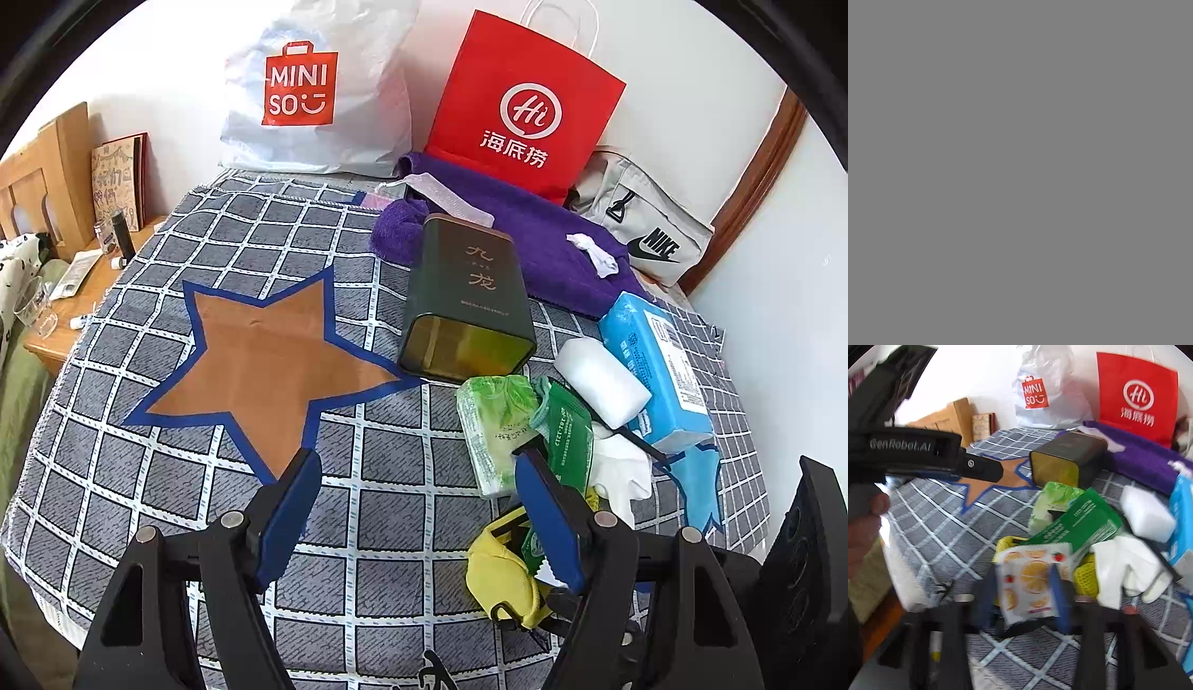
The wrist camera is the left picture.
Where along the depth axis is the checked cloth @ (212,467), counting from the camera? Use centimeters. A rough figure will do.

The checked cloth @ (212,467) sits about 15 cm away.

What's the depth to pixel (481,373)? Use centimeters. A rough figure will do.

The camera is 22 cm from pixel (481,373).

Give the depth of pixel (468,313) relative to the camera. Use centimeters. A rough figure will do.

Roughly 19 cm from the viewpoint.

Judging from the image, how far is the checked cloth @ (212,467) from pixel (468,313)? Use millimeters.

Just about 174 mm.

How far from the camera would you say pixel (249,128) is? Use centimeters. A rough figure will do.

It's about 27 cm away.

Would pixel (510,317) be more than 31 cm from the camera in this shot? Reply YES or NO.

NO.

